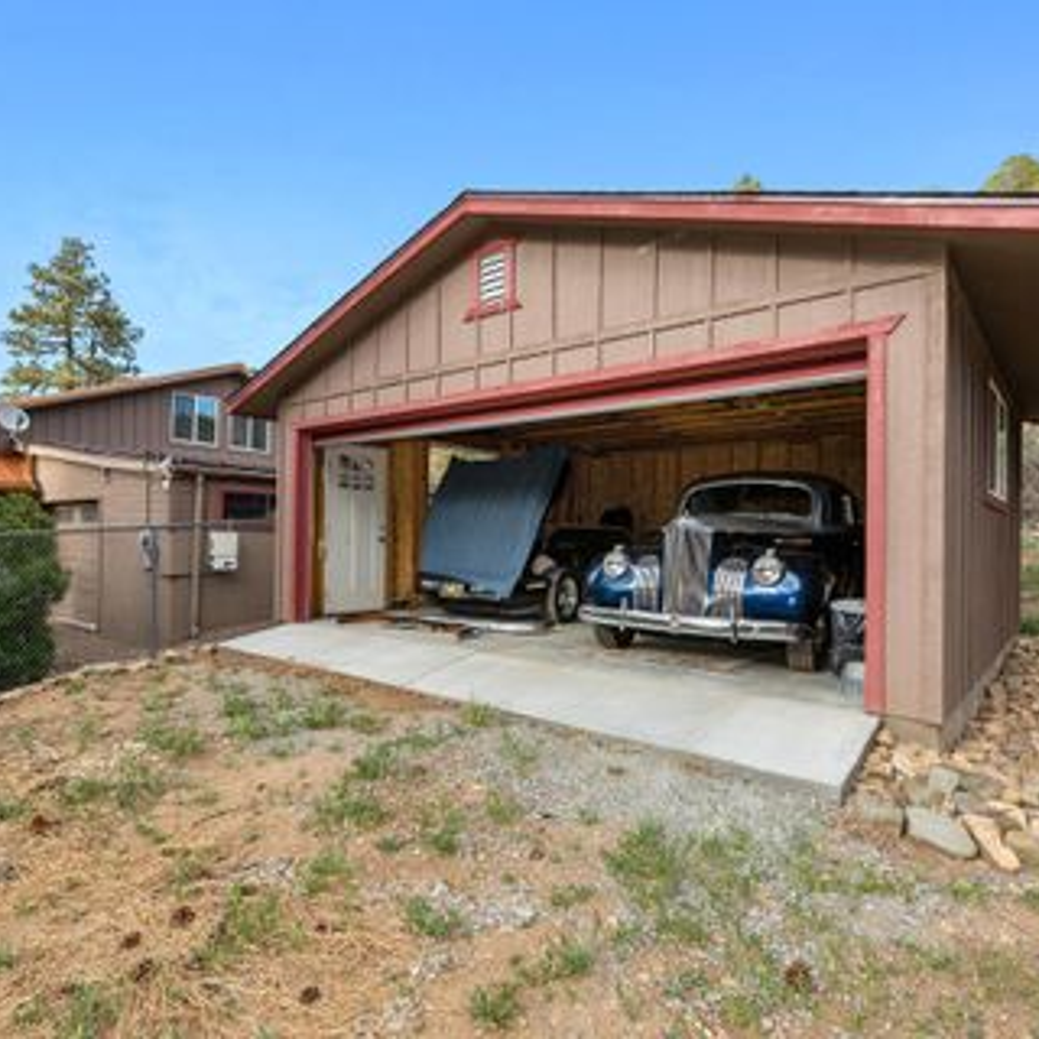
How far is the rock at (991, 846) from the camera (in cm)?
303.1
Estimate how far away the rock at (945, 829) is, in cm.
311.1
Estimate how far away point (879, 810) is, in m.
3.256
